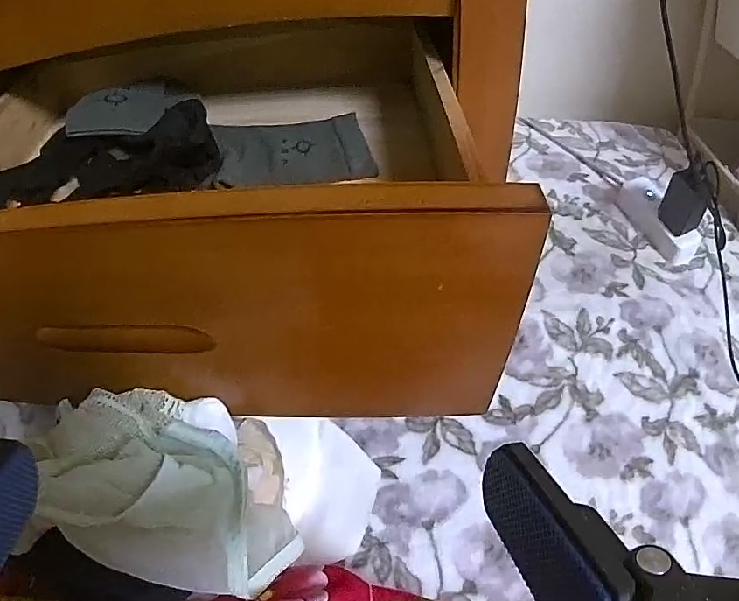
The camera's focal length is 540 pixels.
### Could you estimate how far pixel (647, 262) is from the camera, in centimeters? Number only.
55.4

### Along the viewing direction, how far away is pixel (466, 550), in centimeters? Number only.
36.1

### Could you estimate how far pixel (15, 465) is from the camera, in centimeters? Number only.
8.9

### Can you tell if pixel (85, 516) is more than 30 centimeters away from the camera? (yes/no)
no

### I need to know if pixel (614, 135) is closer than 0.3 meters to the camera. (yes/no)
no

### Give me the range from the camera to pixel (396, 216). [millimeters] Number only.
193

